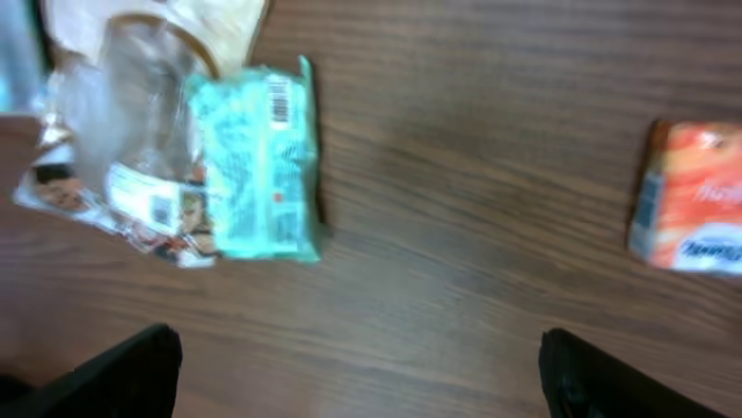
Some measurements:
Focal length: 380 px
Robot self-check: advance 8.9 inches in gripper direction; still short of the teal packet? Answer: No.
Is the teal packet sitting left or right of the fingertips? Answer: Left.
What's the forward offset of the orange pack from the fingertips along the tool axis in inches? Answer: 3.6 inches more.
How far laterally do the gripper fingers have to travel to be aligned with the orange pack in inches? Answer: It's 6.1 inches right.
